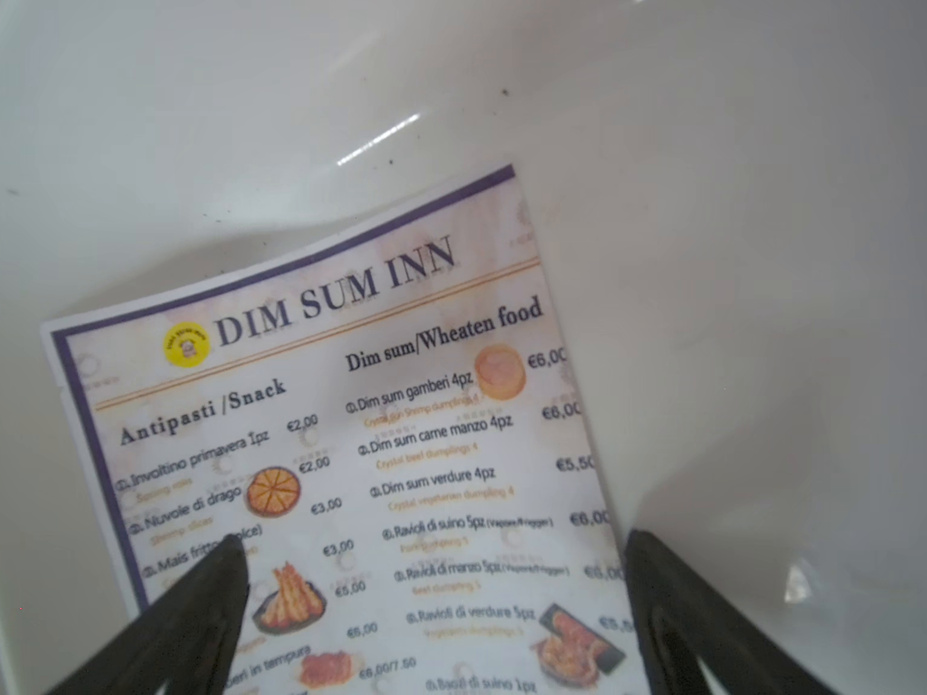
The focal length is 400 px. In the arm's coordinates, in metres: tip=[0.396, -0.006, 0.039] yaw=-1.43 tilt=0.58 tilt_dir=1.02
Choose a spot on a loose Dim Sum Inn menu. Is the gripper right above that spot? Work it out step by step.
Loose Dim Sum Inn menu: at (354, 472)
Spot straight below the gripper: (474, 517)
Gap right in the picture ≈ -0.036 m
Gap up in the picture ≈ 0.007 m
Picture right, in the arm's axes = (cos(yaw), sin(yaw)) = (cos(-1.43), sin(-1.43)) = (0.140, -0.990)
Picture up, in the arm's axes = (-sin(yaw), cos(yaw)) = (0.990, 0.140)
Move = gap right × picture right + gap up × picture up = -0.036 × (0.140, -0.990) + 0.007 × (0.990, 0.140) = (0.002, 0.037) m
Goal = tip + move = (0.396, -0.006) + (0.002, 0.037) = (0.398, 0.031) m
Distance to move = √(0.002² + 0.037²) = 0.037 m
Lined up (within 0.02 m)? 0.037 ≥ 0.02, so no
